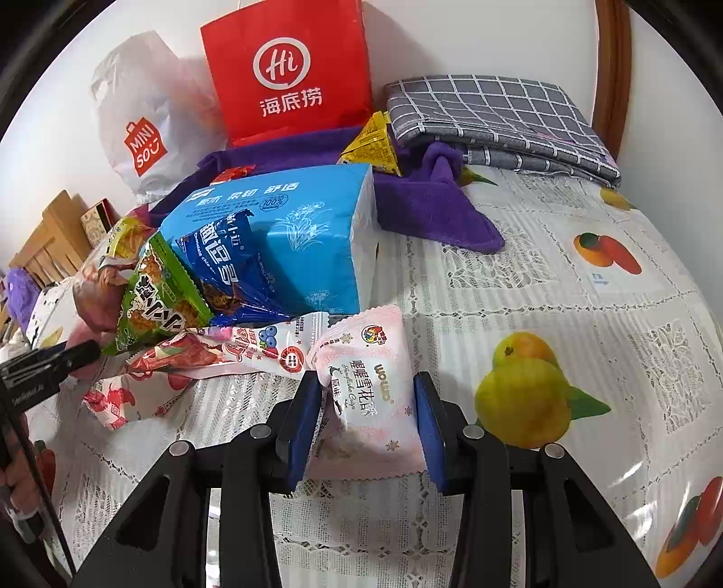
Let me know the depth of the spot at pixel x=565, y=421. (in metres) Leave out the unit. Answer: 0.100
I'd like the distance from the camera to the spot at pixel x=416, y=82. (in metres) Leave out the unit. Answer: 0.341
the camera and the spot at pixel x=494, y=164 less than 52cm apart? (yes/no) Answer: Yes.
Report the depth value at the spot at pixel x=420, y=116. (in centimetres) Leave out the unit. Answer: 26.5
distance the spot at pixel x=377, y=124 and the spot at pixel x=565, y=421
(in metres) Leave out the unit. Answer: 0.284
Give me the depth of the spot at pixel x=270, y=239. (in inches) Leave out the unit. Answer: 4.9
